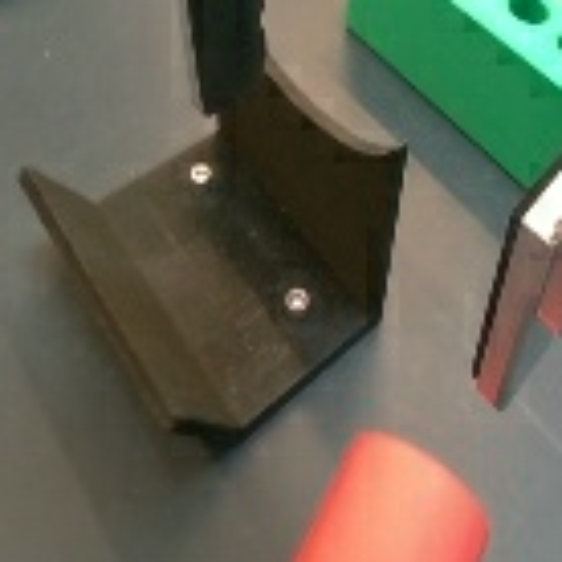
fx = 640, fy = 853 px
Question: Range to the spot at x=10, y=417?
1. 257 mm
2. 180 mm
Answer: 1. 257 mm

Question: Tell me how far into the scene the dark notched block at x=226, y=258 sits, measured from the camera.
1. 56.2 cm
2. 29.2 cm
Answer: 2. 29.2 cm

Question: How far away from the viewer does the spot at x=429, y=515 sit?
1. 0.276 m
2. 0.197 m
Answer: 2. 0.197 m

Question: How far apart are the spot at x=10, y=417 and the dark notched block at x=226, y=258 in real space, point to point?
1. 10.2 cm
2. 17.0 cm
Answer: 1. 10.2 cm

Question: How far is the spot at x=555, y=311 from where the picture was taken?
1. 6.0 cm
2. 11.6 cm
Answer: 2. 11.6 cm

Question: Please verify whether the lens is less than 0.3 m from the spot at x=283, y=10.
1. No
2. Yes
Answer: 1. No

